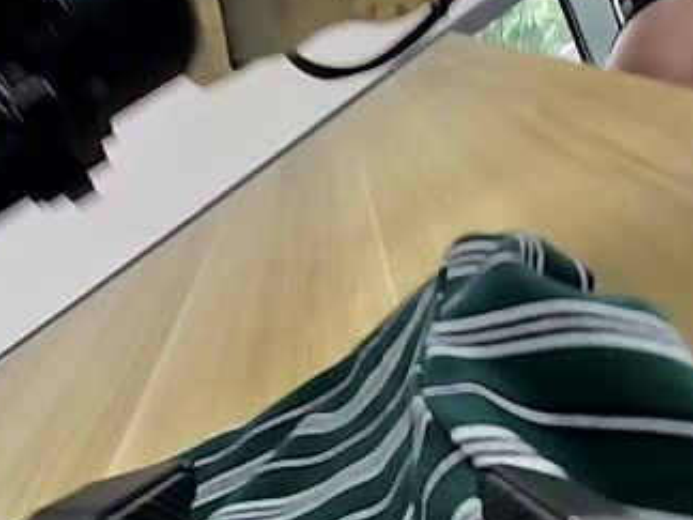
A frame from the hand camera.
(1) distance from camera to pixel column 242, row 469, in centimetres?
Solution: roughly 23.6 centimetres
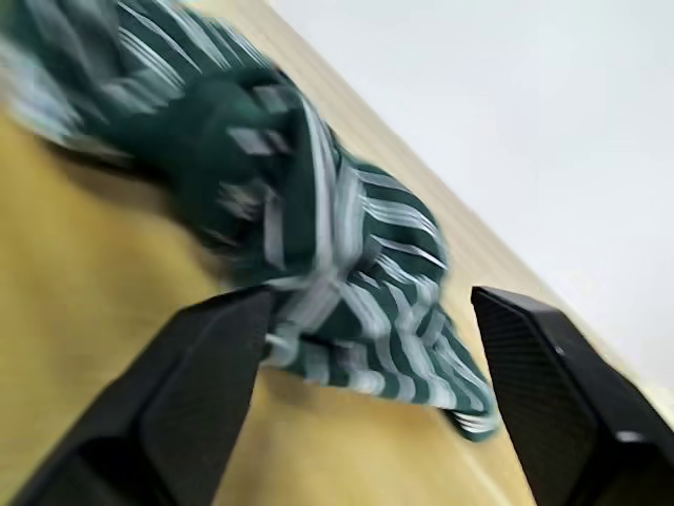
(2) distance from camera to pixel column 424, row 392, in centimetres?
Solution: roughly 15.5 centimetres
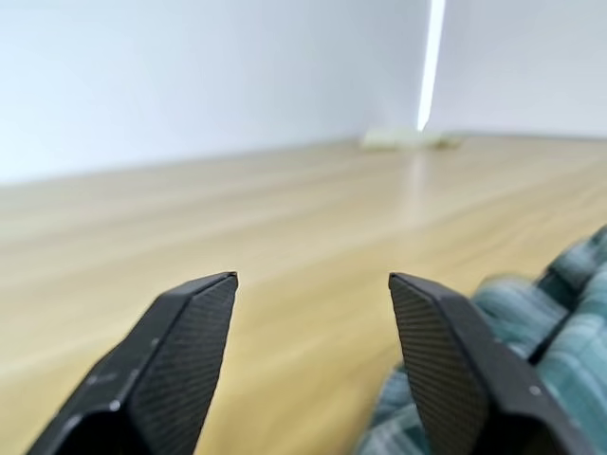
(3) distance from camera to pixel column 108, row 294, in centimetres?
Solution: roughly 22.3 centimetres
